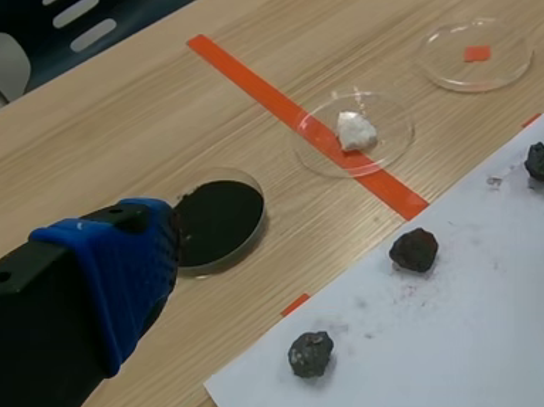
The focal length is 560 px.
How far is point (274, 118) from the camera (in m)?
0.451
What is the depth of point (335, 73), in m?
0.476
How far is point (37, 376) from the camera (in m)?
0.075
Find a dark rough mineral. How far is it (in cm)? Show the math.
Location: (311, 350)
Endpoints: (311, 332), (311, 376)
Size in pixels = 376 - 332 = 44 px
Actual size ≈ 2.3 cm
Distance from the camera = focal length * actual size / size in pixels = 560 * 2.3 / 44 = 29.3 cm
